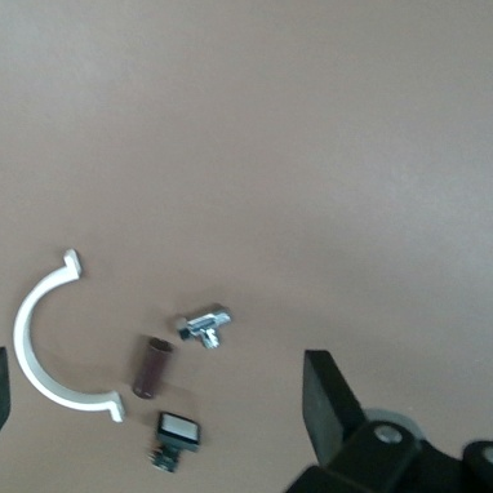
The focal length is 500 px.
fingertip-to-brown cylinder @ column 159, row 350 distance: 40.5 centimeters.
